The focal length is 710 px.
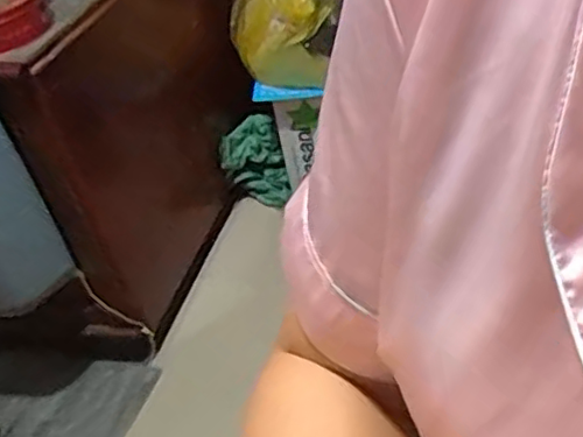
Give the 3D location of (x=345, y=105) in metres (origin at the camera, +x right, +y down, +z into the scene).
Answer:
(0.021, -0.044, 0.272)

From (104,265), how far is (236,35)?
0.661 meters

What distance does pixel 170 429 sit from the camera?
5.461ft

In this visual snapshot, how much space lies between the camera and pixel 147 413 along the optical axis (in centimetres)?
167.6

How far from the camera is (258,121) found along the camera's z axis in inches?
80.18

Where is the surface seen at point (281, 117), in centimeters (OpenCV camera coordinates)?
(-2.3, -26.8, 188.2)

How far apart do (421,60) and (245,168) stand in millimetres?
1824

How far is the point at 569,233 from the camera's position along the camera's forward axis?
190 mm

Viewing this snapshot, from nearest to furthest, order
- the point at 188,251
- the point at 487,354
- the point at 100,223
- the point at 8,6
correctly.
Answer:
1. the point at 487,354
2. the point at 8,6
3. the point at 100,223
4. the point at 188,251

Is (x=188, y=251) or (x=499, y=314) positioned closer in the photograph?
(x=499, y=314)

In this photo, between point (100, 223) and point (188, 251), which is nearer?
point (100, 223)

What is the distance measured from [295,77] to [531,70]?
164.5 centimetres

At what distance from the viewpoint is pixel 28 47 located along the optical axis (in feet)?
4.361

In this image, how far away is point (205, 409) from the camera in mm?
1716

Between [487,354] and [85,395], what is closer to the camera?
[487,354]

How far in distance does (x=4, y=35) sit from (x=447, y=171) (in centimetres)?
125.0

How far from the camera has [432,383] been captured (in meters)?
0.229

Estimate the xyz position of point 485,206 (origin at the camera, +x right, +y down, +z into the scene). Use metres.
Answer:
(0.060, -0.004, 0.212)

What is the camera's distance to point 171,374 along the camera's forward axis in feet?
5.735

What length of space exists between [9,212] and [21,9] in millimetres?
404

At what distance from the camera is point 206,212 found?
82.67 inches

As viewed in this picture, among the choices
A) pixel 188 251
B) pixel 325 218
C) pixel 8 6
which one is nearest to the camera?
pixel 325 218

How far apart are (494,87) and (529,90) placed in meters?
0.012
